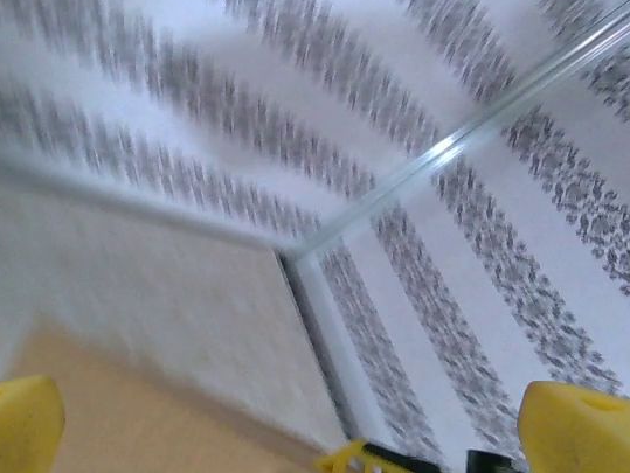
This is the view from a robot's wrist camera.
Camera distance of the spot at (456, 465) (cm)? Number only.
69.7

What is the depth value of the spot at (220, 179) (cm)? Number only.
68.4

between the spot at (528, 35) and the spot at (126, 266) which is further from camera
spot at (528, 35)

